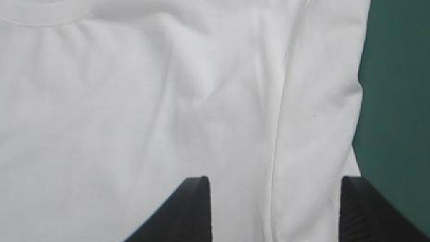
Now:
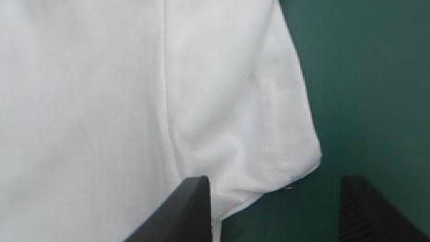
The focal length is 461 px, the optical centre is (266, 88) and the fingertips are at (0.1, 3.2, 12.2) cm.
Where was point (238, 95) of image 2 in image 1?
[320, 212]
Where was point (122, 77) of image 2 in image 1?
[238, 190]
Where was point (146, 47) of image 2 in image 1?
[259, 170]
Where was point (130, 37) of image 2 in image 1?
[247, 163]
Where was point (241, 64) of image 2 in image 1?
[325, 187]
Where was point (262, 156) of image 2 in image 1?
out of view
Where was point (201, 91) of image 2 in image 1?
[296, 204]
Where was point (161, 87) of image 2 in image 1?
[268, 198]
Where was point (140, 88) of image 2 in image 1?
[252, 198]
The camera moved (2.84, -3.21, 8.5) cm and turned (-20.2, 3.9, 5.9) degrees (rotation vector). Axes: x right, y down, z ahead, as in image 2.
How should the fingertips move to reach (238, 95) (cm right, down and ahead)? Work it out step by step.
Match in image 1: (320, 212)
Lens distortion: small
Without the rotation = (320, 212) rotated by (20.2, -3.9, -5.9) degrees = (291, 42)
Shift in x = 291 - 238 = 53 px
Pixels from centre = 291 - 266 = 25 px
Depth = (focal length × move right - pixels from centre × move ahead) / shift = (461 × 2.84 - 25 × 8.5) / 53 = (1309.24 - 212.5) / 53 = 1096.74 / 53 = 20.7 cm
Right of the camera = (x - centre x) × depth / focal length = (238 - 266) × 20.7 / 461 = -1.3 cm
Down from the camera = (y - centre y) × depth / focal length = (95 - 88) × 20.7 / 461 = 0.3 cm
Offset = (right, down, depth) - fingertips = (-1.3, 0.3, 20.7) - (0.1, 3.2, 12.2) = (-1.4, -2.9, 8.5) cm
Between the fingers? no
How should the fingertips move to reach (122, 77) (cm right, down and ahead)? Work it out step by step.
Match in image 1: (238, 190)
Lens distortion: small
Without the rotation = (238, 190) rotated by (20.2, -3.9, -5.9) degrees = (209, 30)
Shift in x = 209 - 122 = 87 px
Pixels from centre = 209 - 266 = -57 px
Depth = (focal length × move right - pixels from centre × move ahead) / shift = (461 × 2.84 - (-57) × 8.5) / 87 = (1309.24 - (-484.5)) / 87 = 1793.74 / 87 = 20.6 cm
Right of the camera = (x - centre x) × depth / focal length = (122 - 266) × 20.6 / 461 = -6.4 cm
Down from the camera = (y - centre y) × depth / focal length = (77 - 88) × 20.6 / 461 = -0.5 cm
Offset = (right, down, depth) - fingertips = (-6.4, -0.5, 20.6) - (0.1, 3.2, 12.2) = (-6.5, -3.7, 8.4) cm
Between the fingers? no
